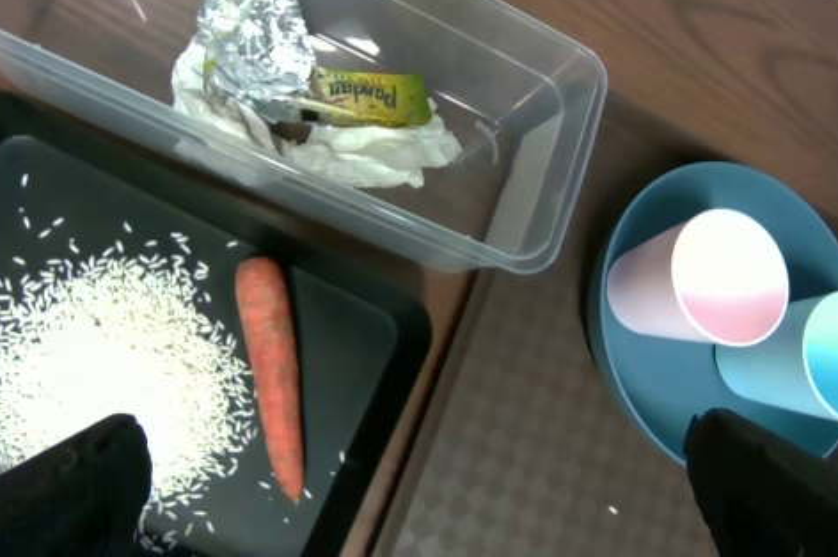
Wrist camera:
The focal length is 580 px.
> If the gripper pulled the light blue plastic cup sideways toward itself, which way would the light blue plastic cup slide, right or left, from the camera's view?
left
> If the camera pans left, will the light blue plastic cup drift toward the middle of the frame?
no
